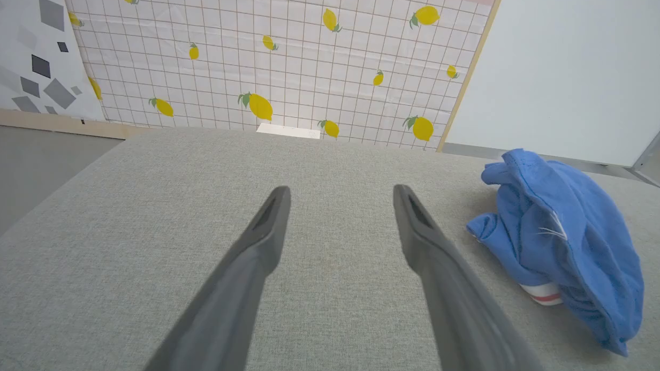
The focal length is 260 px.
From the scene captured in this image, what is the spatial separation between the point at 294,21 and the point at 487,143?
96.5 cm

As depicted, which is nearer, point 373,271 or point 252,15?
point 373,271

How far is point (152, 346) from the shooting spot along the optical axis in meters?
0.167

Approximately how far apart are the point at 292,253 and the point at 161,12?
0.848m

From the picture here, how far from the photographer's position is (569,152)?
118.3cm

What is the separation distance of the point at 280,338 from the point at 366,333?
62 millimetres

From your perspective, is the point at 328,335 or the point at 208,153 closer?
the point at 328,335

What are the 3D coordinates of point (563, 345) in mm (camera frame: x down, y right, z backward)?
(128, 186, -199)

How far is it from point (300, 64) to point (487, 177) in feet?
2.260

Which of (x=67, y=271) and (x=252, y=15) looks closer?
(x=67, y=271)

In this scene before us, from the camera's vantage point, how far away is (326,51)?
768 mm

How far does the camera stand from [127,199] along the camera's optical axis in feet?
0.880

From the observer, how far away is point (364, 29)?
0.735 metres

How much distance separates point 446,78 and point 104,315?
37.09 inches

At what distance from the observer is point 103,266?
206 millimetres

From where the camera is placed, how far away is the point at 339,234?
257 millimetres

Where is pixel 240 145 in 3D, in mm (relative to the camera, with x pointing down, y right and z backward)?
(-59, -132, -381)

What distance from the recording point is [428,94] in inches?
33.48

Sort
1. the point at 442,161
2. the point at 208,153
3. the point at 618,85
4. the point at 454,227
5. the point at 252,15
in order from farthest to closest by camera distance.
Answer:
the point at 618,85 → the point at 252,15 → the point at 442,161 → the point at 208,153 → the point at 454,227

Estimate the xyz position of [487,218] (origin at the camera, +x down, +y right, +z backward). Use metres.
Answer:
(0.032, 0.153, -0.250)

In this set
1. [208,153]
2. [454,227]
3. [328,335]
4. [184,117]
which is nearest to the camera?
[328,335]

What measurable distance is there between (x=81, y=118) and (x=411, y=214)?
1245 millimetres

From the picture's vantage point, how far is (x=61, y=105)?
0.861m
